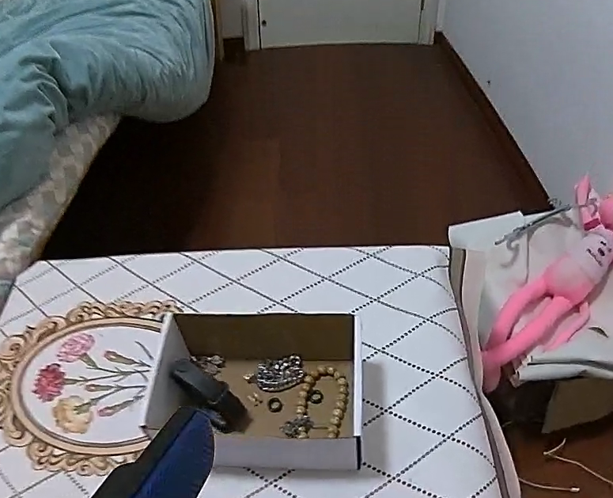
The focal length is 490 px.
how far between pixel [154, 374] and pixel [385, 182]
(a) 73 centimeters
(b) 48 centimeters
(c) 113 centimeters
c
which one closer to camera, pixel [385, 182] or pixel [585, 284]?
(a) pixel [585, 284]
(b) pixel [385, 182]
a
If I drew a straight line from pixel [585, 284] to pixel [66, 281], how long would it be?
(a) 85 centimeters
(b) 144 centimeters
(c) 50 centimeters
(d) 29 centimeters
a
